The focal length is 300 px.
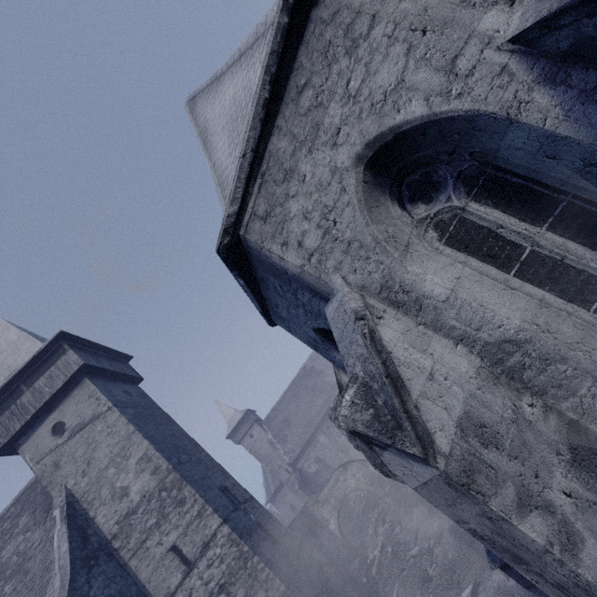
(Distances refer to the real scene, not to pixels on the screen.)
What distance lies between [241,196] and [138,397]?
12.3 meters

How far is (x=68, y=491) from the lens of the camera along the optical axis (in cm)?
948

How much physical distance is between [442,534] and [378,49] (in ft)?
48.6

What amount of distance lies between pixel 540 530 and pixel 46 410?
45.5ft

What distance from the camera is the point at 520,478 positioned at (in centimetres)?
207

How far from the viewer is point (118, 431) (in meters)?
10.1

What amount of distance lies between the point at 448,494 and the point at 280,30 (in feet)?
13.4

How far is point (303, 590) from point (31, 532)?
8.57 meters

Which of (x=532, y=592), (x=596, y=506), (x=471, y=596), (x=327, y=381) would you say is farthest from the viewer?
(x=327, y=381)

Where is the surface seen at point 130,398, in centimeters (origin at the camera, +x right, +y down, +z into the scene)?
(-674, 402, 1195)

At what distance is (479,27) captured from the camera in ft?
7.38

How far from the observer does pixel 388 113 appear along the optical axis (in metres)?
2.59

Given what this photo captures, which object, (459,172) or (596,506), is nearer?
(596,506)

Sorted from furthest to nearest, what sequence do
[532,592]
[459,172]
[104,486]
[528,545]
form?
[104,486]
[532,592]
[459,172]
[528,545]

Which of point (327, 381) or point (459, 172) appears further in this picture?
point (327, 381)

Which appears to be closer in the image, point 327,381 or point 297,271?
point 297,271

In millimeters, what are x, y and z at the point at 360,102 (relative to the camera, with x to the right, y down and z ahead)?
(557, -1764, 2682)

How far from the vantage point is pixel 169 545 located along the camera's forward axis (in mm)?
8680

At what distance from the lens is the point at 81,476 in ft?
31.7

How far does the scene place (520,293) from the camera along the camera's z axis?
266 centimetres

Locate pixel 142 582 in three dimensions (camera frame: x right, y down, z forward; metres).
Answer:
(-4.40, 8.01, 8.41)

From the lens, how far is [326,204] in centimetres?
300

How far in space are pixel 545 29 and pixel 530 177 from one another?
103 cm
